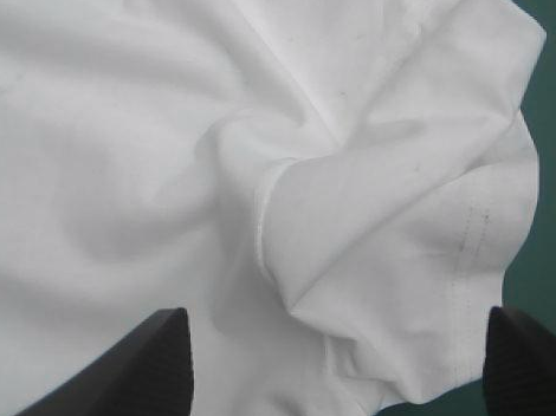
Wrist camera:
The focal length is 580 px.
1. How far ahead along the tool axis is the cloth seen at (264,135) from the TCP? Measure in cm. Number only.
13.8
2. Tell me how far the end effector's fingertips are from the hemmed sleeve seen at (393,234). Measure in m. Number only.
0.096
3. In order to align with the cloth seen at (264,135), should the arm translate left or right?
left
